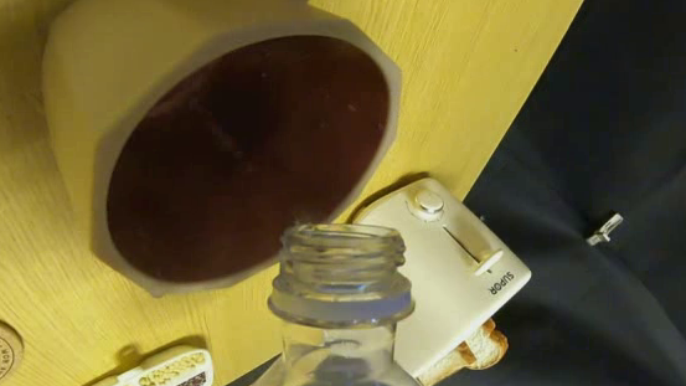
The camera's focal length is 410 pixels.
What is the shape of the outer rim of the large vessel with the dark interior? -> Roughly polygonal, with angled sides.
Tell me if the white toaster at (455, 267) is farther away than pixel (553, 303). (yes/no) -> no
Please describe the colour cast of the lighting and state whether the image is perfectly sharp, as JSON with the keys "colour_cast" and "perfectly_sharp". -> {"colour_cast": "warm yellow", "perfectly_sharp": false}
Please determine whether pixel (663, 242) is closer to the camera than pixel (31, 214). (yes/no) -> no
From this vantage point, how far off is pixel (36, 124)? -> Roughly 134 millimetres from the viewpoint.
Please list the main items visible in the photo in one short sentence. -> The photo shows a clear bottle, a faceted vessel with a dark reddish interior, a toaster with bread, part of a tray with small pieces in it, and a partly visible round object, with a wooden surface and dark fabric.
what's the real distance pixel (31, 214) to pixel (663, 242) -> Approximately 1165 millimetres.
